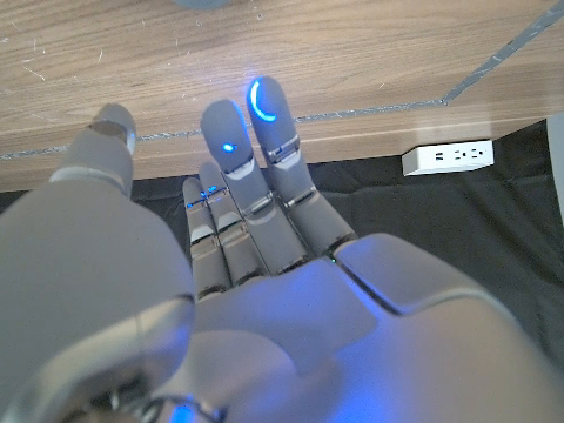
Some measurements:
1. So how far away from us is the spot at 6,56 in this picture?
~18 centimeters.
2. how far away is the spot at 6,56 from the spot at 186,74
~14 centimeters.
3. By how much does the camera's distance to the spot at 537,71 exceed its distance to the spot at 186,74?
~8 centimeters.
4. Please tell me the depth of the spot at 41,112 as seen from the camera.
~27 centimeters.
